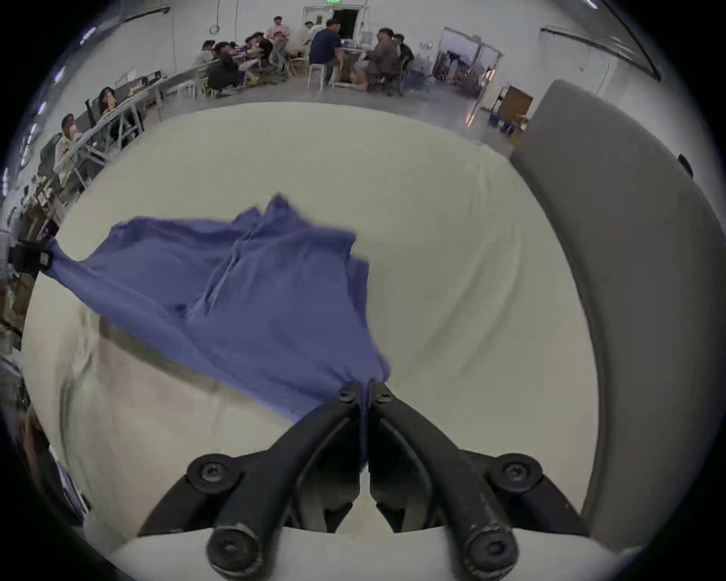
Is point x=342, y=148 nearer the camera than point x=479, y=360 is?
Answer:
no
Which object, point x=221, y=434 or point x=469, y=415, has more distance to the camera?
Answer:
point x=469, y=415
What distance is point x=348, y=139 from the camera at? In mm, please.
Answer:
around 488 mm
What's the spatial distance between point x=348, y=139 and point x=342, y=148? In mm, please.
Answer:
around 68 mm
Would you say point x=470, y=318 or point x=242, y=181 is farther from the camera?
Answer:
point x=242, y=181
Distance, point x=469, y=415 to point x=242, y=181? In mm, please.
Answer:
around 553 mm
